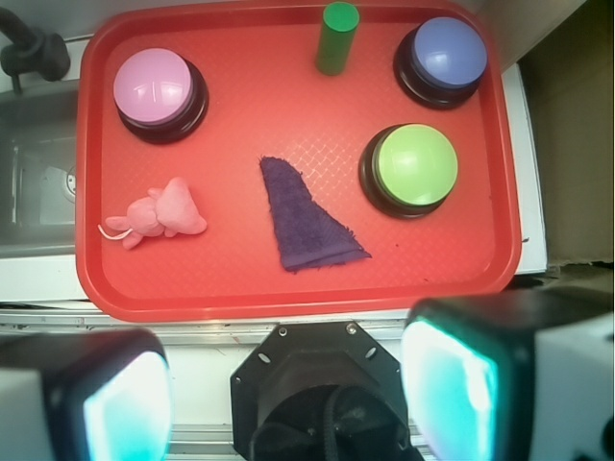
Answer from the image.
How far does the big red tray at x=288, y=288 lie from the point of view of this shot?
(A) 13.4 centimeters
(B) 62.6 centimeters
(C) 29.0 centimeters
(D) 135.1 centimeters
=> (C)
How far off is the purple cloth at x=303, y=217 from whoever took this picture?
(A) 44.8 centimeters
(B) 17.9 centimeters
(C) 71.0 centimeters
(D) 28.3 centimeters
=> (D)
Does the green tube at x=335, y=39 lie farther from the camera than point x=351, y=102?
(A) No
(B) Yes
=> (A)
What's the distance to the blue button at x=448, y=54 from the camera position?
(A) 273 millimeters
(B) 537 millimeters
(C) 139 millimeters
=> (A)
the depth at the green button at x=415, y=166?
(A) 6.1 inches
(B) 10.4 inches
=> (B)
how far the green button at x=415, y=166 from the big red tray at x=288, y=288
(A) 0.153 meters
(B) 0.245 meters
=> (A)
